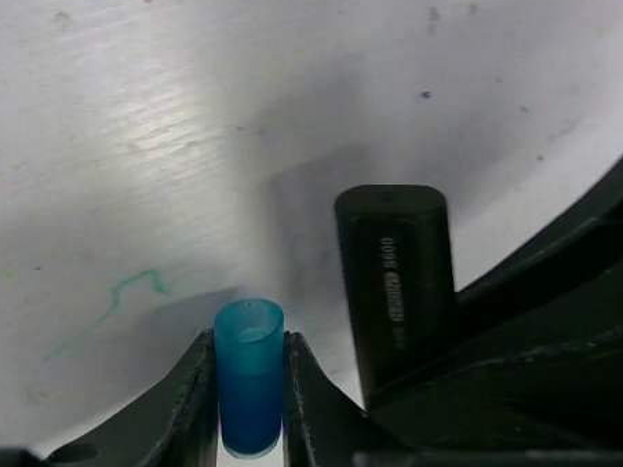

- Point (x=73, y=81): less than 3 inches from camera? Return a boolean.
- False
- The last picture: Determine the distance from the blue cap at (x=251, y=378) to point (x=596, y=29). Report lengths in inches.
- ~7 inches
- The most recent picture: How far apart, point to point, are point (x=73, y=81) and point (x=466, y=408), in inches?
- ~4 inches
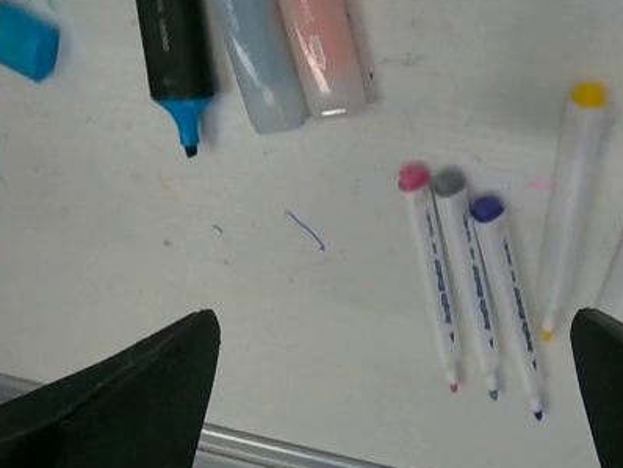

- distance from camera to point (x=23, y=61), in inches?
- ~11 inches
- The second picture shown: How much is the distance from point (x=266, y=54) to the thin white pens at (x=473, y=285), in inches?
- ~5 inches
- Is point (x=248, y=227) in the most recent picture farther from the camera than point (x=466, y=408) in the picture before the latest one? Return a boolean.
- True
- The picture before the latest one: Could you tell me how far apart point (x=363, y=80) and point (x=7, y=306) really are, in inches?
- ~4 inches
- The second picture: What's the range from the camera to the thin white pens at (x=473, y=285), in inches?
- ~10 inches
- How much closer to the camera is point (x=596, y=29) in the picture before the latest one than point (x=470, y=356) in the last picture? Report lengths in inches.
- 3 inches
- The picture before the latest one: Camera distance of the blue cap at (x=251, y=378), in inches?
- ~5 inches
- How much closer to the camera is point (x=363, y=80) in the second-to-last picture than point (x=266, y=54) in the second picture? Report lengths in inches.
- 4 inches
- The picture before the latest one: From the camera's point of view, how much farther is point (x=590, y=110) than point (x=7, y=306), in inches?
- ~3 inches
